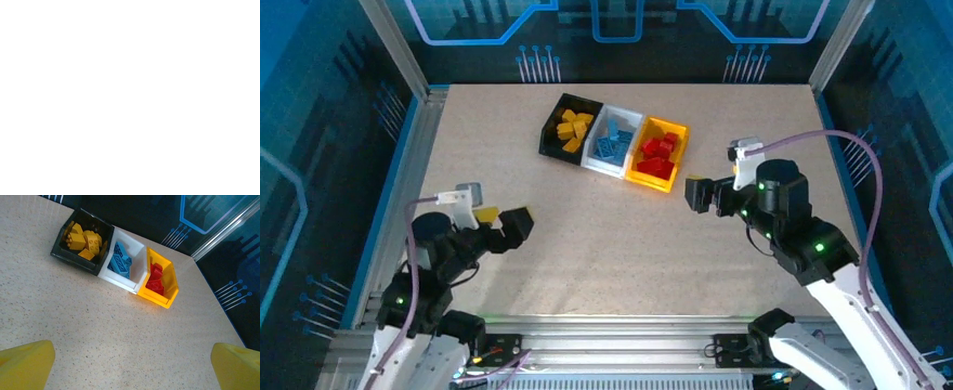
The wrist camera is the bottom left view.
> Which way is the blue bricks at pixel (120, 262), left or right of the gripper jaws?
left
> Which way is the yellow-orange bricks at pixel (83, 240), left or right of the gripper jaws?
left
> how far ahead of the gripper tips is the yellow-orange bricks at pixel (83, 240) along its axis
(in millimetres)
391
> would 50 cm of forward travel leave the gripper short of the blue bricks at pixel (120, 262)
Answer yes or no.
no
